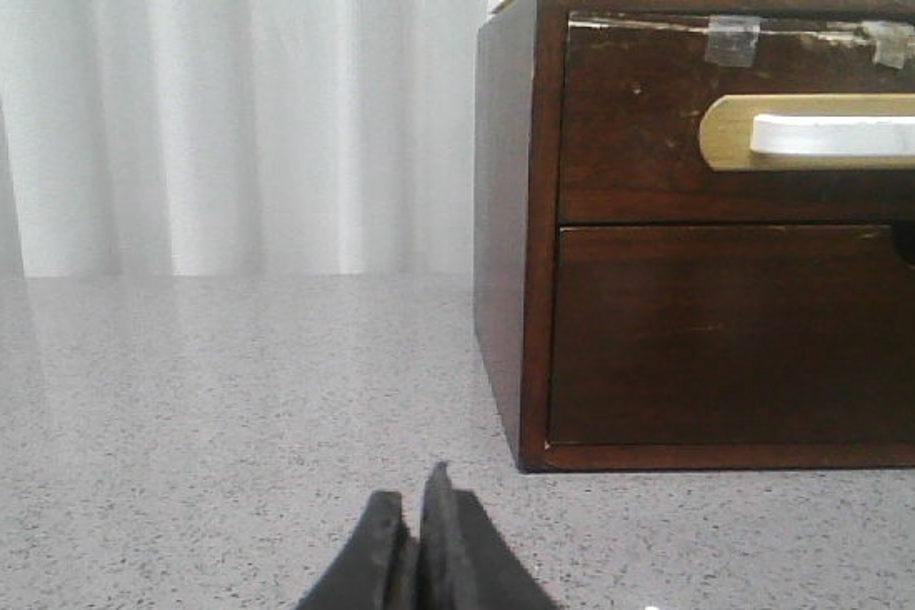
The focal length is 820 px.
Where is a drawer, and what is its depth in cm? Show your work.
Pixel: (709, 334)
Edges: (753, 225), (753, 444)
Size in pixels = 444 - 225 = 219 px
Physical size: about 10.1 cm
Depth = focal length * physical size / size in pixels = 820 * 10.1 / 219 = 37.8 cm
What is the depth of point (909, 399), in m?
0.37
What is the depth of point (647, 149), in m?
0.33
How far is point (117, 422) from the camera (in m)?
0.45
